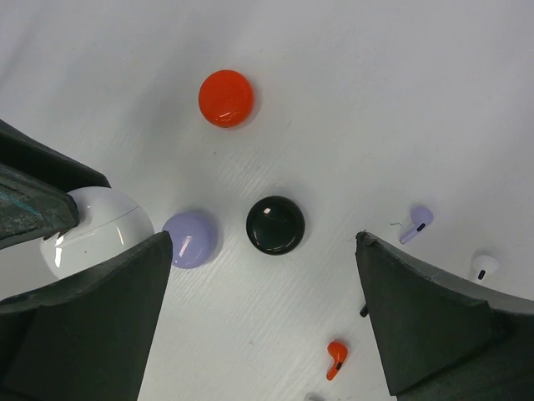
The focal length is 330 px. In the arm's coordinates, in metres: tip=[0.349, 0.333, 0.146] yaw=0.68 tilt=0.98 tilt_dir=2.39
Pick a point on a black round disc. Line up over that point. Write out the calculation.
Black round disc: pixel (275, 220)
Where the gripper would land: (291, 232)
Offset right in the image: about -0.012 m
Offset up in the image: about 0.010 m
Image right, in the arm's axes = (cos(yaw), sin(yaw)) = (cos(0.68), sin(0.68)) = (0.778, 0.629)
Image up, in the arm's axes = (-sin(yaw), cos(yaw)) = (-0.629, 0.778)
Move = offset right * image right + offset up * image up = -0.012 * (0.778, 0.629) + 0.010 * (-0.629, 0.778) = (-0.016, 0.000) m
Target = tip + move = (0.349, 0.333) + (-0.016, 0.000) = (0.333, 0.333) m
Distance to move = sqrt((-0.016)^2 + 0.000^2) = 0.016 m
Already lined up (within 0.02 m)? 0.016 < 0.02, so yes
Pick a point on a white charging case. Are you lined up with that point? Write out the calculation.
White charging case: pixel (113, 223)
Where the gripper would land: (291, 232)
Offset right in the image: about -0.055 m
Offset up in the image: about 0.007 m
Image right, in the arm's axes = (cos(yaw), sin(yaw)) = (cos(0.68), sin(0.68)) = (0.778, 0.629)
Image up, in the arm's axes = (-sin(yaw), cos(yaw)) = (-0.629, 0.778)
Move = offset right * image right + offset up * image up = -0.055 * (0.778, 0.629) + 0.007 * (-0.629, 0.778) = (-0.047, -0.029) m
Target = tip + move = (0.349, 0.333) + (-0.047, -0.029) = (0.302, 0.304) m
Distance to move = sqrt((-0.047)^2 + (-0.029)^2) = 0.055 m
Lined up (within 0.02 m)? 0.055 >= 0.02, so no
